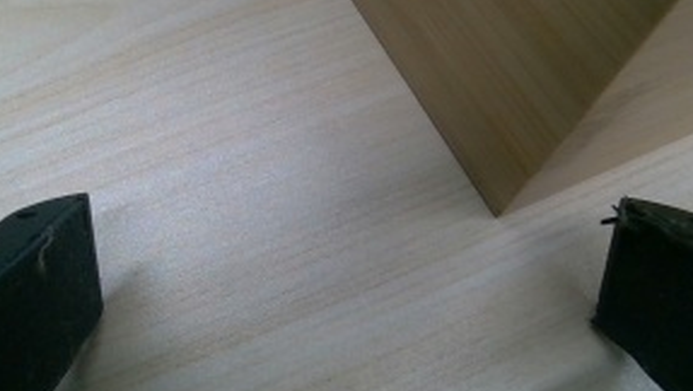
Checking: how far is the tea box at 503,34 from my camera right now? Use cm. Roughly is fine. Maybe 8 cm.
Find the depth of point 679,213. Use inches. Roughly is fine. Approximately 3 in.
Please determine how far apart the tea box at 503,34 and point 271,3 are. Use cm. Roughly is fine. The distance is about 7 cm.
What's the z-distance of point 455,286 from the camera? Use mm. Point 455,286 sits about 100 mm away.
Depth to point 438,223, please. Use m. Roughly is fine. I'd estimate 0.11 m.
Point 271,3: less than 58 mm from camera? no
